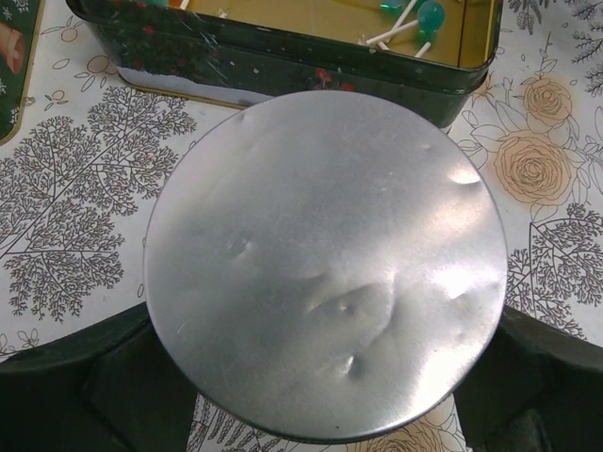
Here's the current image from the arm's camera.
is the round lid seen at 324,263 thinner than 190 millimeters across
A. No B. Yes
B
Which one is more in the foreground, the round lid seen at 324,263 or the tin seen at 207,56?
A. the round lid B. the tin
A
